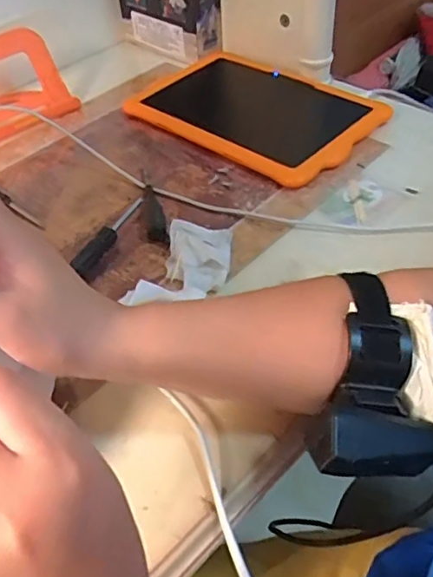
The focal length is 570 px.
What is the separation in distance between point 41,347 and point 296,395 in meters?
0.148

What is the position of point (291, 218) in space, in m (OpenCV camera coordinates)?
(0.069, -0.064, 0.518)

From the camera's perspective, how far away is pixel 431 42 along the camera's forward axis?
1.302m

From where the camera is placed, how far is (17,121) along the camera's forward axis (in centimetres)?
64.7

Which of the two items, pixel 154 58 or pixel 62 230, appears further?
pixel 154 58

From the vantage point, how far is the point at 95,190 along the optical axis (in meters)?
0.567

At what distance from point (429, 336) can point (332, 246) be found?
0.201 m

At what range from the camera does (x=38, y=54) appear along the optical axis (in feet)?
2.164

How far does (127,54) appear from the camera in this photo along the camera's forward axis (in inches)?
31.76

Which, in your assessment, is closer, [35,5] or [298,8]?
[298,8]

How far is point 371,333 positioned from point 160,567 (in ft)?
0.582

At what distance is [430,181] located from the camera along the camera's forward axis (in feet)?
1.807

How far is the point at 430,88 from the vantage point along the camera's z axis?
1227 millimetres

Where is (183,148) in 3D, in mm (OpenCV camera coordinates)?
(-36, -153, 617)

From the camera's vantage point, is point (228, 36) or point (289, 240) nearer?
point (289, 240)

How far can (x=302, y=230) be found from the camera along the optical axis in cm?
50.7

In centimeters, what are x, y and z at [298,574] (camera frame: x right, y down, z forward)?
(6.4, 22.3, 45.3)

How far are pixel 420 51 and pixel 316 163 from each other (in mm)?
916

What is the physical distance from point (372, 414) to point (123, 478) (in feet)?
0.520

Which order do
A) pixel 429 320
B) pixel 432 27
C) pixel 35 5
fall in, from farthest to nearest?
pixel 432 27 → pixel 35 5 → pixel 429 320

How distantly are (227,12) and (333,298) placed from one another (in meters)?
0.535

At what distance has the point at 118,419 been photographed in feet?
1.277

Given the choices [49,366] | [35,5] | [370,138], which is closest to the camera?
[49,366]
